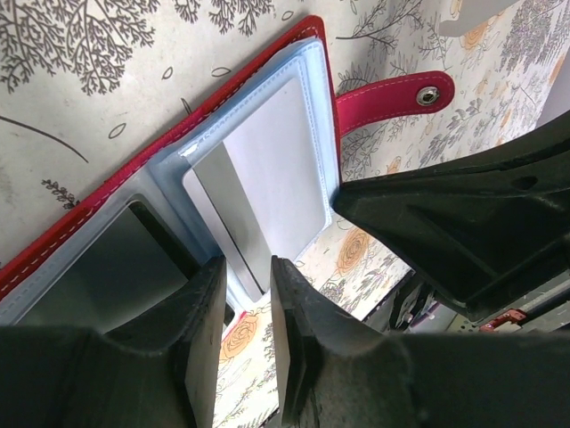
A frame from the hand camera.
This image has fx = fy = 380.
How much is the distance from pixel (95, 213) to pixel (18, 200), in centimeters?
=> 1.9 cm
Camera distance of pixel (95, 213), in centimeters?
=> 10.0 cm
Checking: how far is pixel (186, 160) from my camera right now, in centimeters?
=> 11.0 cm
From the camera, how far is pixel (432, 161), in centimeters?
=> 31.0 cm
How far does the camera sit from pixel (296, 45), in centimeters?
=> 12.9 cm
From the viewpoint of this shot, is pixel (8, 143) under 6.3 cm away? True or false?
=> False
